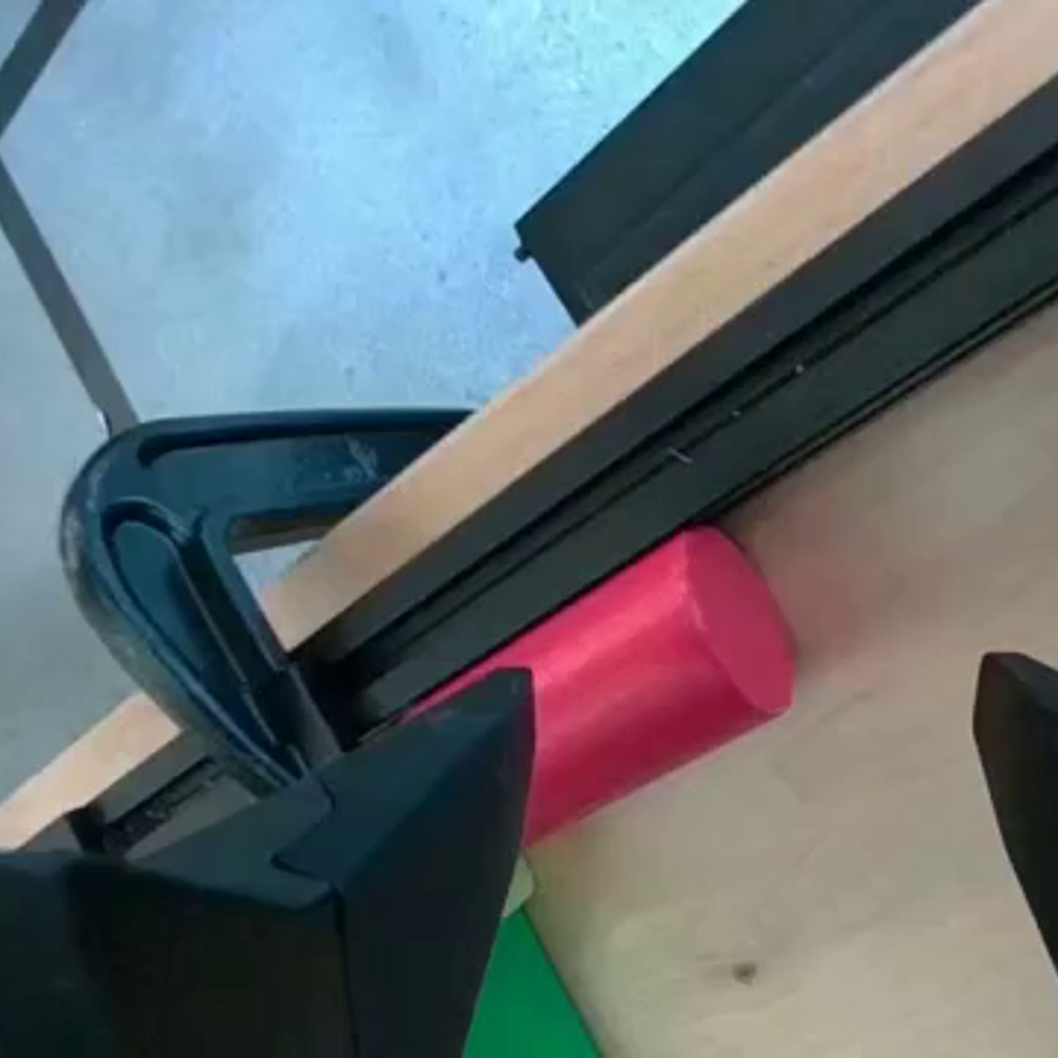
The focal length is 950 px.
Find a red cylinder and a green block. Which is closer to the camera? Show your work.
Red cylinder: at (633, 692), depth ≈ 13.5 cm
Green block: at (524, 985), depth ≈ 17.2 cm
Comparison: 13.5 < 17.2
Answer: red cylinder
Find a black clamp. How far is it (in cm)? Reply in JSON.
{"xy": [218, 574], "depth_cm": 16.9}
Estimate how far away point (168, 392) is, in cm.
130.0
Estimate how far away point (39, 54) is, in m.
1.495
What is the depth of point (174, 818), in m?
0.191
